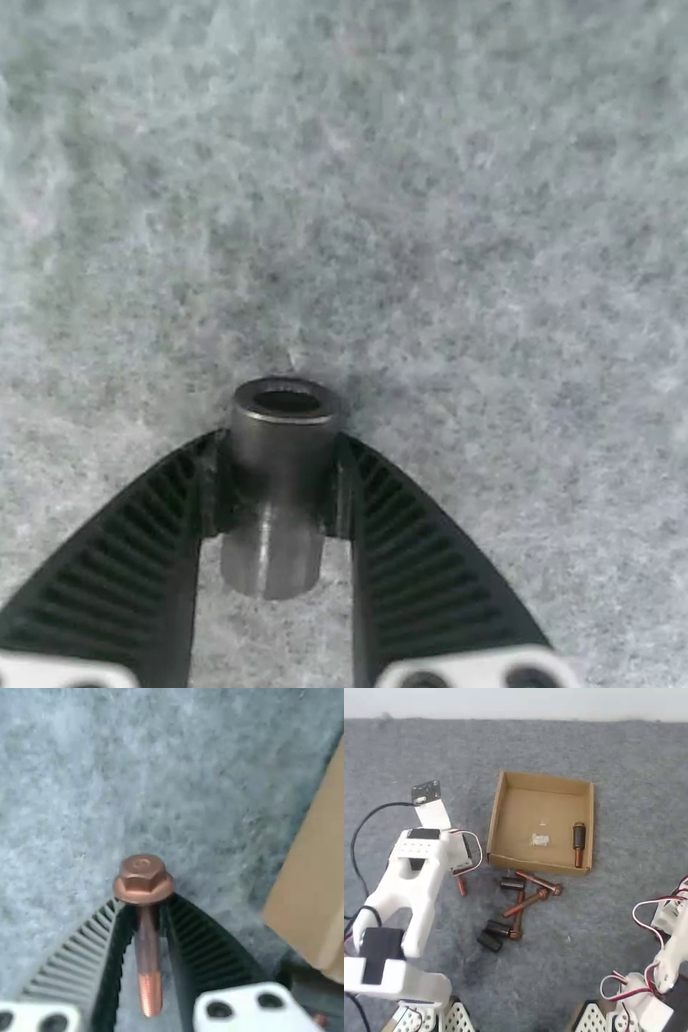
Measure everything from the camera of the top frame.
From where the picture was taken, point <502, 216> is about 0.108 meters away.
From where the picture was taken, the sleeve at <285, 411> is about 0.106 meters away.
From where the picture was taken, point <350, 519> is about 0.107 meters away.
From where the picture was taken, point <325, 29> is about 0.098 meters away.
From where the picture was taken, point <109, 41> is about 0.098 meters away.
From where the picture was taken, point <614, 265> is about 0.111 meters away.
